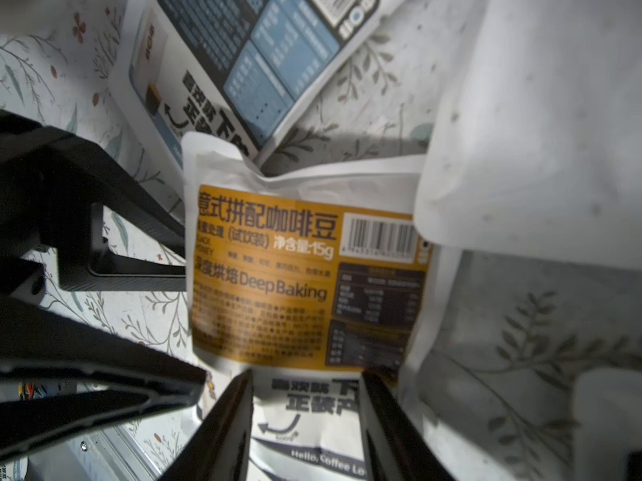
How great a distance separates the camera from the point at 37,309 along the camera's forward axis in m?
0.07

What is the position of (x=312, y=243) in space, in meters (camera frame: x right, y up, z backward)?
(-0.003, -0.001, -0.078)

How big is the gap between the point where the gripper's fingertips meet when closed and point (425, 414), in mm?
42

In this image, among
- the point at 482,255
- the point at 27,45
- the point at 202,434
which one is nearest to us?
the point at 202,434

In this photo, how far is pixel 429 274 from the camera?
0.08 meters

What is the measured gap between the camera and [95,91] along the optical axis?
14.8cm

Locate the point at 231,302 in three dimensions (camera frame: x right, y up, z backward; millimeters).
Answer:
(-28, -18, -83)

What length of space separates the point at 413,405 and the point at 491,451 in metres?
0.03

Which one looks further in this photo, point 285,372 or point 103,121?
point 103,121

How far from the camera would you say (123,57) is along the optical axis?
129mm

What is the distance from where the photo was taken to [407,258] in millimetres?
80

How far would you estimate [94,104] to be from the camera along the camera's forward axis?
0.494 feet

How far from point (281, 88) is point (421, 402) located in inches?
4.35

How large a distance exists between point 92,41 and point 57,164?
9.8 cm

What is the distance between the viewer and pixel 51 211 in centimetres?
9.7

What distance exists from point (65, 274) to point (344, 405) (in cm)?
12.3

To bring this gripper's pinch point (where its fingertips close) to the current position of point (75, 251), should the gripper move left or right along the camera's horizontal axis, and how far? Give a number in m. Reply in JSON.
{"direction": "left", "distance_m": 0.096}

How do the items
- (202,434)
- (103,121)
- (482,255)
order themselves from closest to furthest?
1. (202,434)
2. (482,255)
3. (103,121)

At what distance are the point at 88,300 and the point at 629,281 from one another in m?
0.29

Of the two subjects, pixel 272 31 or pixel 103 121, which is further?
pixel 103 121

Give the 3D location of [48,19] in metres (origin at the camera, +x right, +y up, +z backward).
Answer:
(-0.166, 0.126, -0.154)

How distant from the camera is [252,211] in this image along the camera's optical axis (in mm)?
77

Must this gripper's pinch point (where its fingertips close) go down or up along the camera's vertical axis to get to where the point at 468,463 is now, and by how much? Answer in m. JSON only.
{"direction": "down", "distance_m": 0.022}

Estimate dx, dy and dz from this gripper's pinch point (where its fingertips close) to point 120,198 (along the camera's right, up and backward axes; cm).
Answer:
(-7.0, 6.4, 0.0)

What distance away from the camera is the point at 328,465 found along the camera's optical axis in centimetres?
9.8

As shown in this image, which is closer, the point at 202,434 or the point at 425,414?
the point at 202,434

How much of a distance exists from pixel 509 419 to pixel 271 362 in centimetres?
7.6
